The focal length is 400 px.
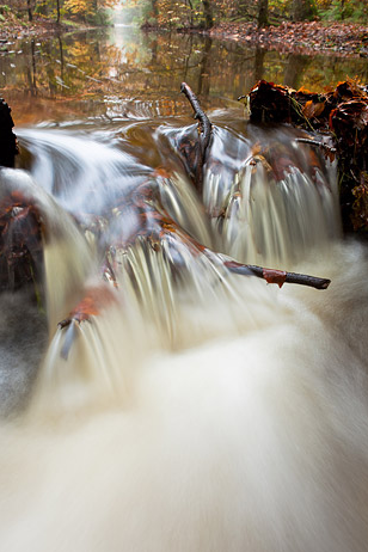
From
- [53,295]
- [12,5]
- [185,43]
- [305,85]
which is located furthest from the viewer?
[12,5]

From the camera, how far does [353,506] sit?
144cm

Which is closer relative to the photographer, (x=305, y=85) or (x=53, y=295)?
(x=53, y=295)

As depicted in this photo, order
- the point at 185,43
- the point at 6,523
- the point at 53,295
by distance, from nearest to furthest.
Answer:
the point at 6,523, the point at 53,295, the point at 185,43

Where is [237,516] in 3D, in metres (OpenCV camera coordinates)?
(0.19, 0.86, 1.39)

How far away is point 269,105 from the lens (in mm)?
3835

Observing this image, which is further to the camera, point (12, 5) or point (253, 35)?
point (12, 5)

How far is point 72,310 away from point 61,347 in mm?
276

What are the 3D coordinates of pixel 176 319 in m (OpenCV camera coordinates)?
(-0.04, 0.25, 2.25)

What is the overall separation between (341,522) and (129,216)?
76.5 inches

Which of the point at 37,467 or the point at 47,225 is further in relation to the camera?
the point at 47,225

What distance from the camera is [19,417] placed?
69.7 inches

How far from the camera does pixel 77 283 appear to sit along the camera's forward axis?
228cm

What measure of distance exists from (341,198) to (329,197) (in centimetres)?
16

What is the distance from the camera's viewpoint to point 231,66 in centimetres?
926

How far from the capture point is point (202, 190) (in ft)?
10.5

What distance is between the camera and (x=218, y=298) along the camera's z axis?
2.30m

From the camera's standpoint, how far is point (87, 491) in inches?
57.0

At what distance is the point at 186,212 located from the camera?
2933mm

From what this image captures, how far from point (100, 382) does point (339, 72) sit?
8371 millimetres

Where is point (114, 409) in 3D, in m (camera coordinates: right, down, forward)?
(-0.32, 0.62, 1.81)

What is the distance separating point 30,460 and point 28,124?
11.9 feet

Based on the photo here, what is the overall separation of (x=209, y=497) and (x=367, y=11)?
18.8 meters
